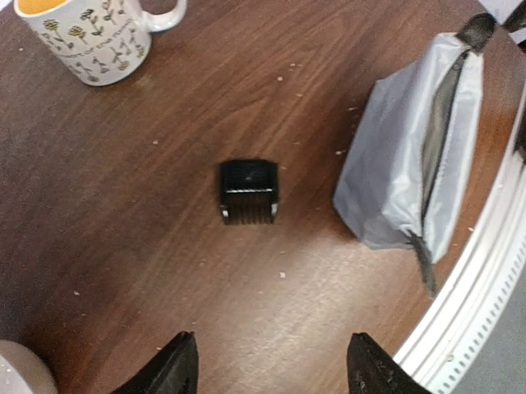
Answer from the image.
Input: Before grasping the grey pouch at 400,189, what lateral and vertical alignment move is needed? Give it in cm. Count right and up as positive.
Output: [+7.5, +3.3]
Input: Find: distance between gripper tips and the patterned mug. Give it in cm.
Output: 23.0
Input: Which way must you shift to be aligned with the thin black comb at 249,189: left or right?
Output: left
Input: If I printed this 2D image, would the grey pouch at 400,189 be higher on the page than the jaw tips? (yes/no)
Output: yes
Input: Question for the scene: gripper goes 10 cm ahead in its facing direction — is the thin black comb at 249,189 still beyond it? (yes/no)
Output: yes
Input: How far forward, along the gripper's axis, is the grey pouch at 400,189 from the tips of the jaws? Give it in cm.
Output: 8.0
